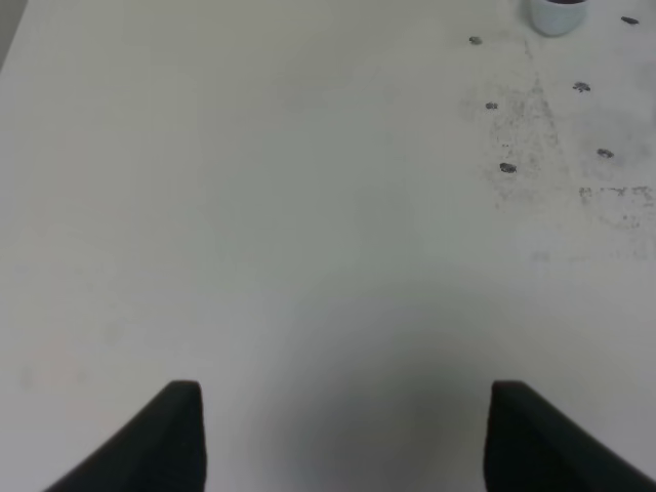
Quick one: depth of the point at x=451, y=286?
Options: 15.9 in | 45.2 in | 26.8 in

15.9 in

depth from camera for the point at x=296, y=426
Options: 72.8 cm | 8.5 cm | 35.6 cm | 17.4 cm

35.6 cm

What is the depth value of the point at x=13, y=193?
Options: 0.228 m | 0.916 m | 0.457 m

0.457 m

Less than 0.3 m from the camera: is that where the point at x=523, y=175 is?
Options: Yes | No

No

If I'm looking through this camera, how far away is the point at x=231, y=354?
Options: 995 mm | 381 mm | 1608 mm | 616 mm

381 mm

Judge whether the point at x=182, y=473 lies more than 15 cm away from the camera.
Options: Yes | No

No

